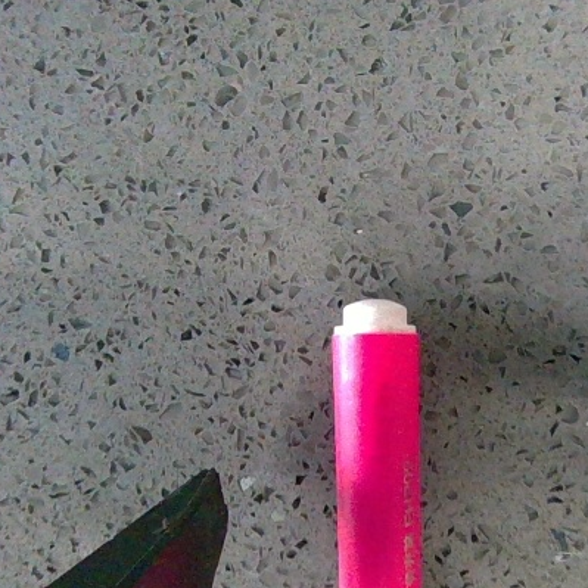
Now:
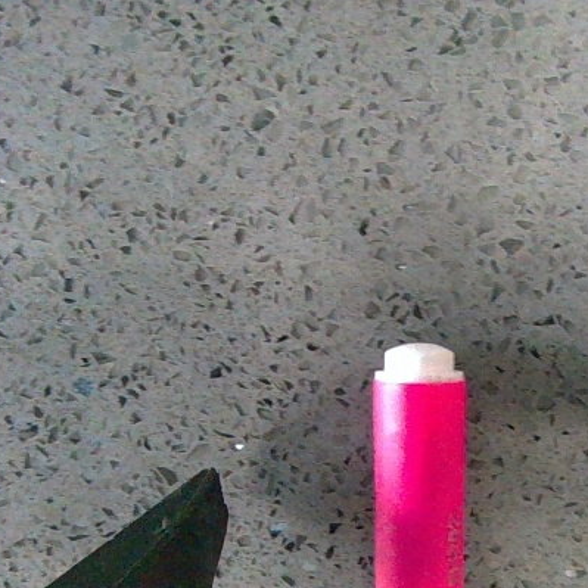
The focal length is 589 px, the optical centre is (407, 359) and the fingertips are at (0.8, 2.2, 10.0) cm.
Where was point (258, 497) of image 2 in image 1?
[228, 452]
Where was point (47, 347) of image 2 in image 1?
[26, 314]
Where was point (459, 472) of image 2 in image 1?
[411, 419]
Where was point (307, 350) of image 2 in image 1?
[271, 311]
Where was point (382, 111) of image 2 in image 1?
[338, 84]
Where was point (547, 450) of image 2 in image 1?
[499, 400]
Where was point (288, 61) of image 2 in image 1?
[249, 39]
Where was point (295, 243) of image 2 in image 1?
[258, 211]
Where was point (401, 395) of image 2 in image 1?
[356, 345]
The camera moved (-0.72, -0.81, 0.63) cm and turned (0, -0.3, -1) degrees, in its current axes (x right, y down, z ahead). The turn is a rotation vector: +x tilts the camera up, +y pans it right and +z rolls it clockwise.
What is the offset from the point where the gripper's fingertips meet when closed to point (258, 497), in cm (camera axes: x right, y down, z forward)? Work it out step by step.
In image 1: (228, 452)
Lens distortion: small
With the camera's turn undone = (228, 452) rotated by (0, 0.3, 1) degrees = (230, 449)
Shift in y = 449 − 497 = -48 px
Pixels from centre = 449 − 359 = 90 px
Depth = (focal length × move down − pixels from centre × move ahead) ÷ shift = (589 × (-0.81) − 90 × 0.63) ÷ (-48) = (-477.09 − 56.7) ÷ (-48) = -533.79 ÷ (-48) = 11.1 cm
Right of the camera = (x − centre x) × depth ÷ focal length = (258 − 407) × 11.1 ÷ 589 = -2.8 cm
Down from the camera = (y − centre y) × depth ÷ focal length = (497 − 359) × 11.1 ÷ 589 = 2.6 cm
Offset = (right, down, depth) − fingertips = (-2.8, 2.6, 11.1) − (0.8, 2.2, 10.0) = (-3.6, 0.4, 1.1) cm
Between the fingers? maybe
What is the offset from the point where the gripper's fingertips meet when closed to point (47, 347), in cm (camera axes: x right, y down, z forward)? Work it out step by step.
In image 1: (26, 314)
Lens distortion: small
With the camera's turn undone = (26, 314) rotated by (0, 0.3, 1) degrees = (31, 308)
Shift in y = 308 − 347 = -39 px
Pixels from centre = 308 − 359 = -51 px
Depth = (focal length × move down − pixels from centre × move ahead) ÷ shift = (589 × (-0.81) − (-51) × 0.63) ÷ (-39) = (-477.09 − (-32.13)) ÷ (-39) = -444.96 ÷ (-39) = 11.4 cm
Right of the camera = (x − centre x) × depth ÷ focal length = (47 − 407) × 11.4 ÷ 589 = -7.0 cm
Down from the camera = (y − centre y) × depth ÷ focal length = (347 − 359) × 11.4 ÷ 589 = -0.2 cm
Offset = (right, down, depth) − fingertips = (-7.0, -0.2, 11.4) − (0.8, 2.2, 10.0) = (-7.8, -2.4, 1.4) cm
Between the fingers? no
